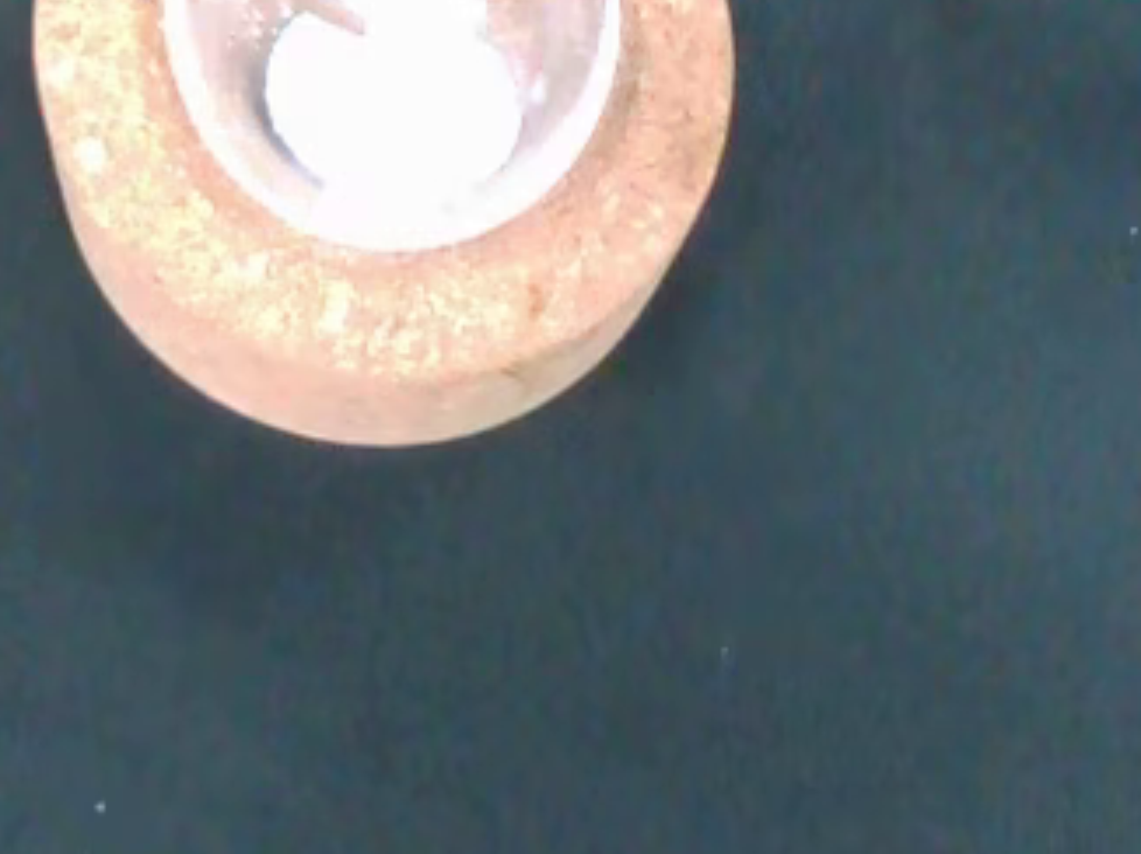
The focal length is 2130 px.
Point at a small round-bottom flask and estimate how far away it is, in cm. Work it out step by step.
Position in the image: (390, 15)
Edge pixels: (166, 15), (617, 15)
Size in the image = 617 − 166 = 451 px
True size ≈ 4.9 cm
Depth = focal length × true size / size in the image = 2130 × 4.9 / 451 = 23.1 cm
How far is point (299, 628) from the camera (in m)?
0.26
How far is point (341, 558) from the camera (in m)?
0.26
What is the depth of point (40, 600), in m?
0.25
